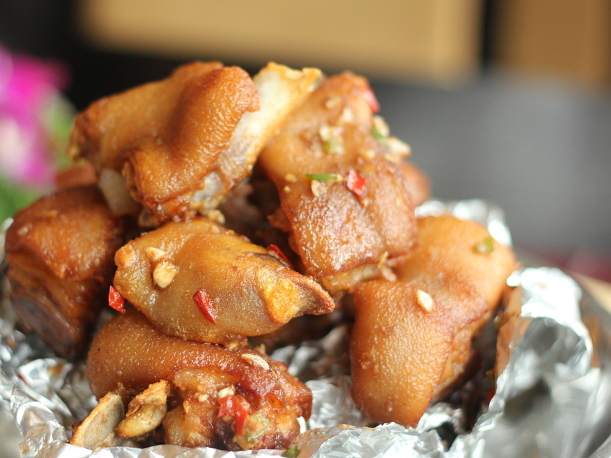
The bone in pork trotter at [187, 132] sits 27.3 centimeters from the camera.
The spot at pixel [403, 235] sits 28.1 centimeters from the camera.
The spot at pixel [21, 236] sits 28.8 centimeters from the camera.
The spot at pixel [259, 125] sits 28.1 centimeters from the camera.
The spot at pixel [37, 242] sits 28.4 centimeters from the camera.
